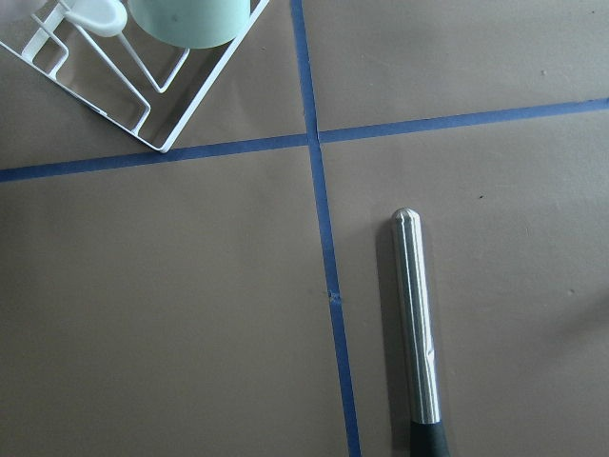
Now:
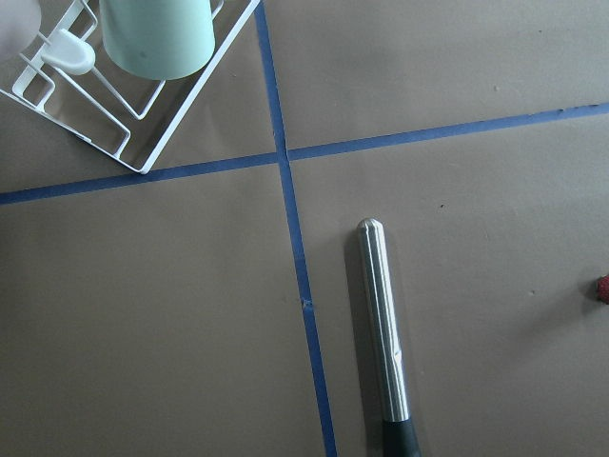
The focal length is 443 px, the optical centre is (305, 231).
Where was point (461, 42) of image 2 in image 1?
[508, 21]
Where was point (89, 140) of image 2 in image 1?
[105, 113]
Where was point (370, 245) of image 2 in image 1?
[405, 236]
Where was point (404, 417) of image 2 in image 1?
[435, 419]
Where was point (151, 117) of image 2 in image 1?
[173, 91]
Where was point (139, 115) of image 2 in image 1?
[160, 88]
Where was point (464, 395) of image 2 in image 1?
[496, 397]
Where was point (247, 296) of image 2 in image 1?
[272, 287]
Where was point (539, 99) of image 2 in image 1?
[588, 86]
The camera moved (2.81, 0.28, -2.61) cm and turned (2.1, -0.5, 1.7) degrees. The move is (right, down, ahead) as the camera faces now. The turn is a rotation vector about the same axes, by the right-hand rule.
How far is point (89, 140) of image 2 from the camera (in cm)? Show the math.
Match in image 1: (105, 113)
Lens distortion: small
Without the rotation = (105, 113) rotated by (-2.1, 0.5, -1.7) degrees = (108, 136)
Shift in x = 108 - 89 = 19 px
Pixels from centre = 108 - 305 = -197 px
Depth = (focal length × move right - pixels from centre × move ahead) / shift = (443 × 2.81 - (-197) × (-2.61)) / 19 = (1244.83 - 514.17) / 19 = 730.66 / 19 = 38.5 cm
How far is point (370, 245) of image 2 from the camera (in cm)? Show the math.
Match in image 1: (405, 236)
Lens distortion: small
Without the rotation = (405, 236) rotated by (-2.1, 0.5, -1.7) degrees = (410, 249)
Shift in x = 410 - 370 = 40 px
Pixels from centre = 410 - 305 = 105 px
Depth = (focal length × move right - pixels from centre × move ahead) / shift = (443 × 2.81 - 105 × (-2.61)) / 40 = (1244.83 - (-274.05)) / 40 = 1518.88 / 40 = 38.0 cm
